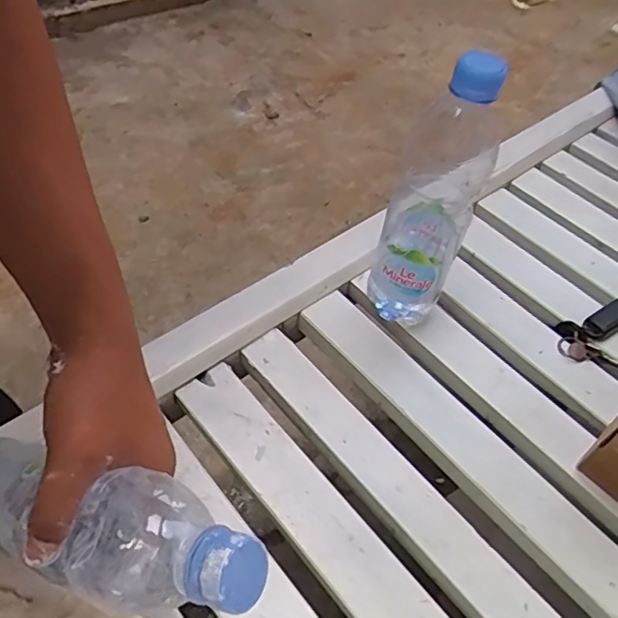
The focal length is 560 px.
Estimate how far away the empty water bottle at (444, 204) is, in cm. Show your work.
Opposite edges: (493, 53), (381, 316)
Actual size ≈ 22.8 cm
Apparent size = √((493 - 381)² + (316 - 53)²) = 286 px
Depth = focal length × actual size / apparent size = 560 × 22.8 / 286 = 44.6 cm
